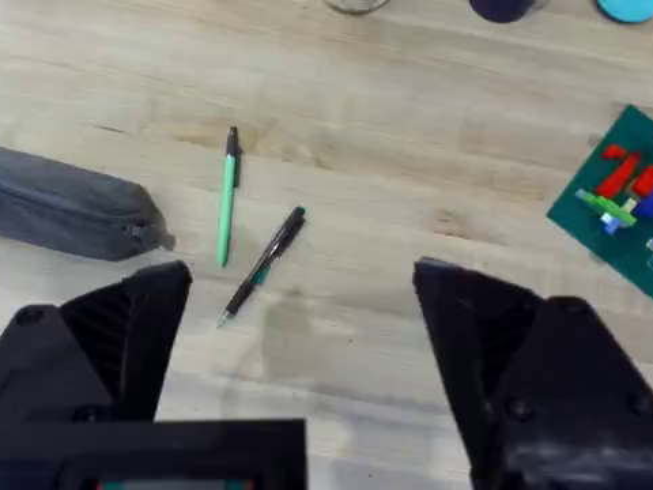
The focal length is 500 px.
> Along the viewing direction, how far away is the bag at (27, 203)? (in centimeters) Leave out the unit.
40.1
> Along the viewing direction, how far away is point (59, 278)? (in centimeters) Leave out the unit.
48.6
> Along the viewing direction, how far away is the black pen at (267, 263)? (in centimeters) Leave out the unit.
49.9
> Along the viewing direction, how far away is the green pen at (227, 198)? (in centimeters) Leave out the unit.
50.3
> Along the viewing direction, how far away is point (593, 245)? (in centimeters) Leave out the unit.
53.2
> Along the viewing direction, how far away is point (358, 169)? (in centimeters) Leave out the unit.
52.5
